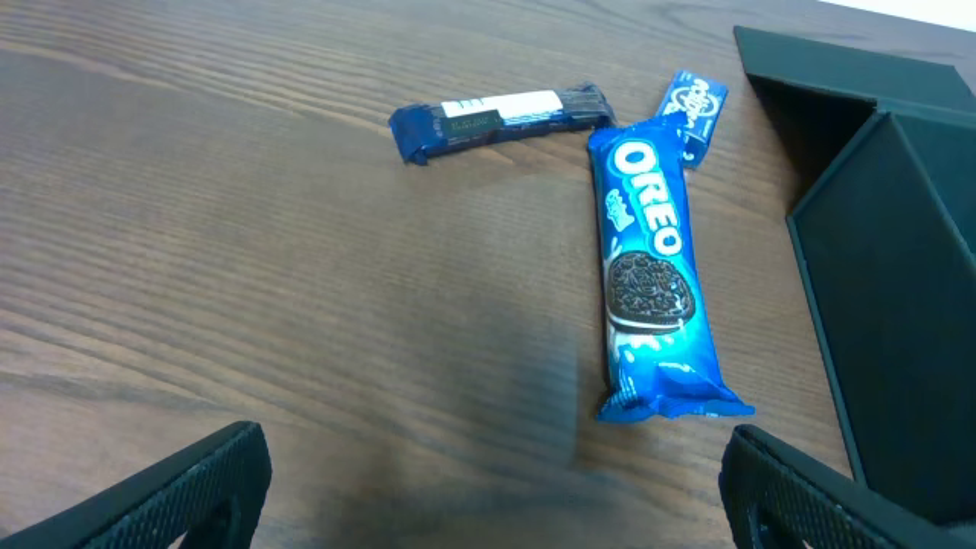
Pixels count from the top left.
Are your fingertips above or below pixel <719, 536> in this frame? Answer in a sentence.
The fingertips appear above pixel <719, 536> in the frame.
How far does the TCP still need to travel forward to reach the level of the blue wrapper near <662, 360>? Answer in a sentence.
Looking down the gripper's axis, the fingertips are behind the blue wrapper near <662, 360> by 0.09 meters.
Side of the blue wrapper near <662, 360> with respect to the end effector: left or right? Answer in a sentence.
To line up with the blue wrapper near <662, 360>, the gripper must shift right.
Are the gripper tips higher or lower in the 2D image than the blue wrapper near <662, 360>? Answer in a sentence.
The gripper tips are lower in the 2D image.
